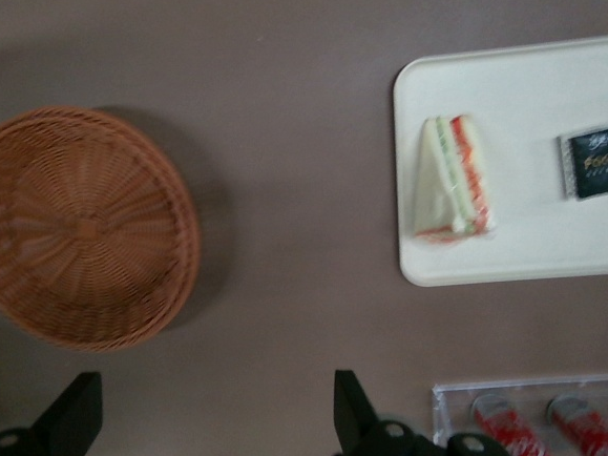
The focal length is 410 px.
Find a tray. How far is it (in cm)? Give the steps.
Location: (524, 249)
Edge pixels: (499, 50), (509, 281)
Size in pixels = sqrt((509 - 499)^2 + (281 - 50)^2) = 231 px
Real size ≈ 27.0 cm
Distance = focal length * real size / size in pixels = 410 * 27.0 / 231 = 47.9 cm
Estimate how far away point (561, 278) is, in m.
0.492
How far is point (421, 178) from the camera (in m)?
0.474
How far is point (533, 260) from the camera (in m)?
0.488
